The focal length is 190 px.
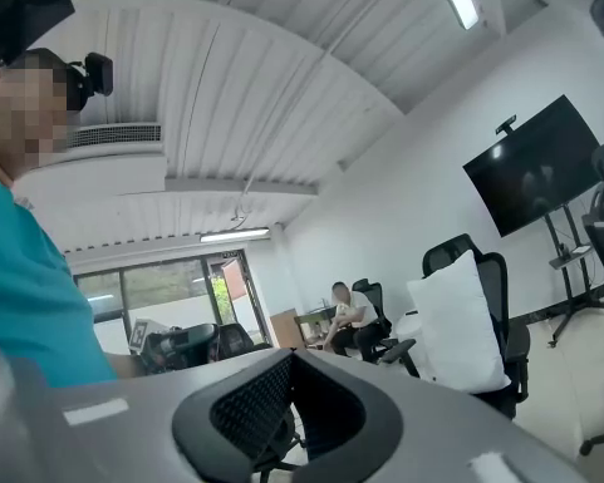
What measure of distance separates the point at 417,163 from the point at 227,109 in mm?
2139

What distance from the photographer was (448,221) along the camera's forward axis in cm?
184.1

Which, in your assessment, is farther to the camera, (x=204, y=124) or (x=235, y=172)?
(x=235, y=172)

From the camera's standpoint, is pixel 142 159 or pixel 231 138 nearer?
pixel 142 159

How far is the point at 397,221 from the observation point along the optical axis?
2.328 meters

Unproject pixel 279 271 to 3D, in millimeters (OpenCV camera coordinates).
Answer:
(-487, 644, 4005)

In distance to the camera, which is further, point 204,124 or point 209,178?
point 209,178

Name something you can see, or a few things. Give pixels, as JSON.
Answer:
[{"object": "cushion", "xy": [461, 324]}]

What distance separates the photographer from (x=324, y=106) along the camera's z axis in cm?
186.1

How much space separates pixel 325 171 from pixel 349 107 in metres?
1.170

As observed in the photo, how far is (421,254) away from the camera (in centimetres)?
211.0

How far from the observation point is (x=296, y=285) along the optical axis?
3921mm

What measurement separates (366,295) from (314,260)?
136.2 cm

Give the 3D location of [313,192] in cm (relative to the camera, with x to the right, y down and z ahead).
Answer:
(19.7, -85.7, 328.5)

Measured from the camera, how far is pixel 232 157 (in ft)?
6.869

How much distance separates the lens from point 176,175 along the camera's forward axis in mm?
1932

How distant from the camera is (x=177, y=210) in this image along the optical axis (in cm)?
249.2

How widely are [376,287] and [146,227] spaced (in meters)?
3.498
